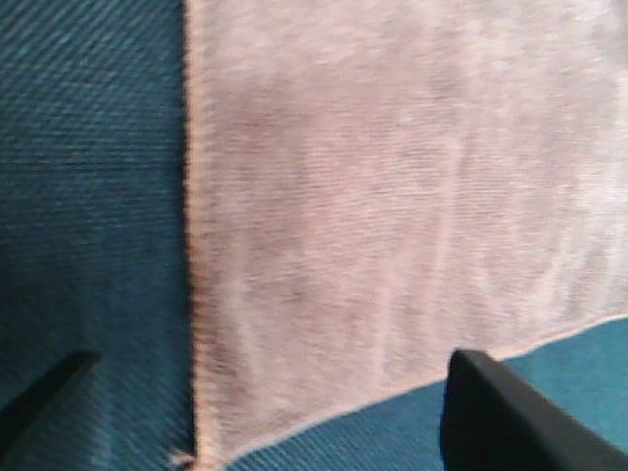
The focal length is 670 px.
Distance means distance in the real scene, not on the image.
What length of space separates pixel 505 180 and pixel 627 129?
0.310 feet

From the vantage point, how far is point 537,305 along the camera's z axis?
0.259m

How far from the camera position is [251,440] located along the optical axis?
16.7cm

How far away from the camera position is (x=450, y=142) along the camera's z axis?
20.9 cm

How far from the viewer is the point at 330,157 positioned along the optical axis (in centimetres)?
17.5

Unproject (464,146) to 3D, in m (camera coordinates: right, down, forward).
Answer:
(0.048, -0.028, 0.215)

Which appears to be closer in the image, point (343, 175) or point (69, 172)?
point (69, 172)

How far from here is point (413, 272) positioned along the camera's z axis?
0.672 ft

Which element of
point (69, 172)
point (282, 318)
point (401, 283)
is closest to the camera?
point (69, 172)

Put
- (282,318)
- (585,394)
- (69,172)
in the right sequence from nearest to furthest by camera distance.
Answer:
(69,172), (282,318), (585,394)

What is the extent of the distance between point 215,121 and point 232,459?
0.082 meters

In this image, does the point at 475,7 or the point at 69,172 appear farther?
the point at 475,7

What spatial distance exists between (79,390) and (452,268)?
0.144 metres

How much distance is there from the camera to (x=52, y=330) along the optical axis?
0.129 meters

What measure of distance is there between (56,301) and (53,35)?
5.1 centimetres

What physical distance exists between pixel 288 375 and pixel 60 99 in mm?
90

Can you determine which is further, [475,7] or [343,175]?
[475,7]

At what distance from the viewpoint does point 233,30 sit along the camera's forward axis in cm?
14.9

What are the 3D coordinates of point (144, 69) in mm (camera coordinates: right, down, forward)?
(-35, -34, 136)

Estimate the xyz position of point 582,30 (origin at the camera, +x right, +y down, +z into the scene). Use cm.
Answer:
(10.1, -7.7, 25.8)

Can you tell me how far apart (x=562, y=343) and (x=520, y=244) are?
5.8 cm

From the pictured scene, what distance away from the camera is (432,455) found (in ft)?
0.737

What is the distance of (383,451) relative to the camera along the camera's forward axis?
8.12 inches
